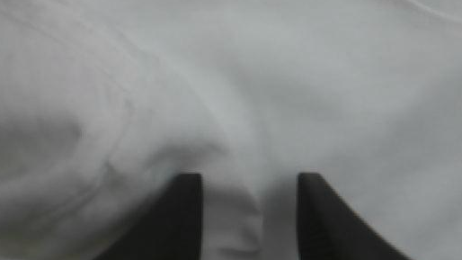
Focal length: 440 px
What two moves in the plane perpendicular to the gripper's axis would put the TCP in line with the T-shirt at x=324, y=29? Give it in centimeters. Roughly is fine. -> Shift 2 cm right and 4 cm up.
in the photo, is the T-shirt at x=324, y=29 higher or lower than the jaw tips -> The T-shirt at x=324, y=29 is higher in the photo.
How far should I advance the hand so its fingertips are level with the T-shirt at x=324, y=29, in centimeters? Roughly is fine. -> About 4 cm, forward only.
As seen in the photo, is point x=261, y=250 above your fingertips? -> No.
